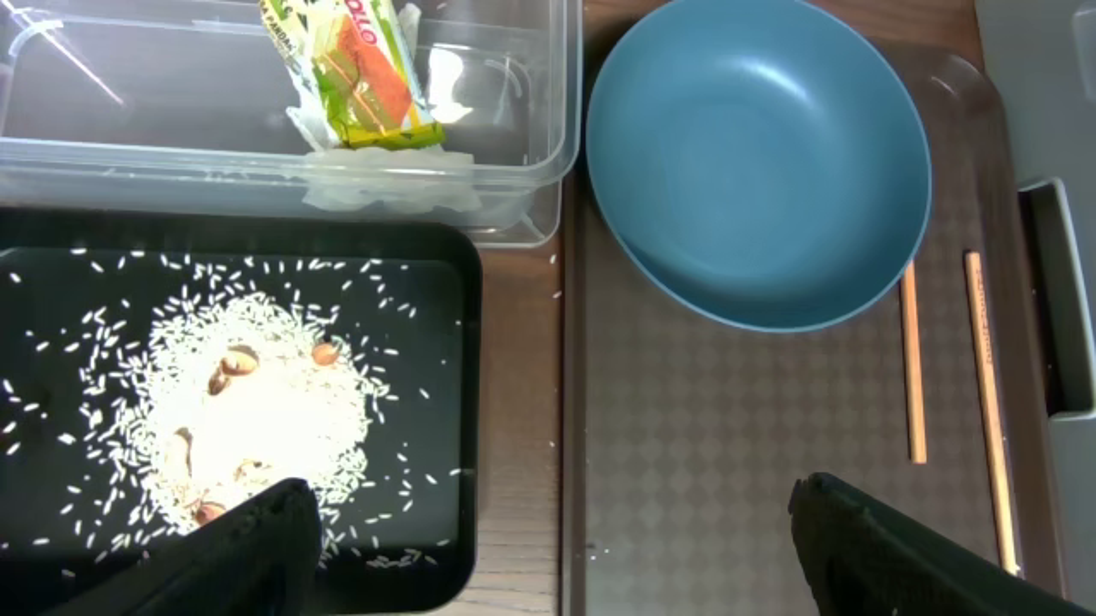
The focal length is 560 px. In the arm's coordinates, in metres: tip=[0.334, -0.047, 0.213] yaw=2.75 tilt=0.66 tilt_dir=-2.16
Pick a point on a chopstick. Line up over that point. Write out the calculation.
Chopstick: at (976, 290)
Where the gripper would land: (491, 443)
Gap right in the image: about 0.306 m
Gap up in the image: about 0.096 m
Image right, in the arm's axes = (cos(yaw), sin(yaw)) = (cos(2.75), sin(2.75)) = (-0.924, 0.382)
Image up, in the arm's axes = (-sin(yaw), cos(yaw)) = (-0.382, -0.924)
Move = gap right * image right + gap up * image up = 0.306 * (-0.924, 0.382) + 0.096 * (-0.382, -0.924) = (-0.319, 0.028) m
New position = tip + move = (0.334, -0.047) + (-0.319, 0.028) = (0.015, -0.019) m
Length of the move = sqrt((-0.319)^2 + 0.028^2) = 0.320 m
Already lined up (within 0.02 m)? 0.320 >= 0.02, so no
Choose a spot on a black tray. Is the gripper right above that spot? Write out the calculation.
Black tray: at (62, 290)
Where the gripper would land: (491, 443)
Gap right in the image: about -0.229 m
Gap up in the image: about 0.078 m
Image right, in the arm's axes = (cos(yaw), sin(yaw)) = (cos(2.75), sin(2.75)) = (-0.924, 0.382)
Image up, in the arm's axes = (-sin(yaw), cos(yaw)) = (-0.382, -0.924)
Move = gap right * image right + gap up * image up = -0.229 * (-0.924, 0.382) + 0.078 * (-0.382, -0.924) = (0.182, -0.160) m
New position = tip + move = (0.334, -0.047) + (0.182, -0.160) = (0.516, -0.207) m
Length of the move = sqrt(0.182^2 + (-0.160)^2) = 0.242 m
Lined up (within 0.02 m)? 0.242 >= 0.02, so no
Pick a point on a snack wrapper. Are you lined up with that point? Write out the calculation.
Snack wrapper: at (339, 43)
Where the gripper would land: (491, 443)
Gap right in the image: about -0.078 m
Gap up in the image: about 0.182 m
Image right, in the arm's axes = (cos(yaw), sin(yaw)) = (cos(2.75), sin(2.75)) = (-0.924, 0.382)
Image up, in the arm's axes = (-sin(yaw), cos(yaw)) = (-0.382, -0.924)
Move = gap right * image right + gap up * image up = -0.078 * (-0.924, 0.382) + 0.182 * (-0.382, -0.924) = (0.003, -0.198) m
New position = tip + move = (0.334, -0.047) + (0.003, -0.198) = (0.337, -0.245) m
Length of the move = sqrt(0.003^2 + (-0.198)^2) = 0.198 m
Lined up (within 0.02 m)? 0.198 >= 0.02, so no
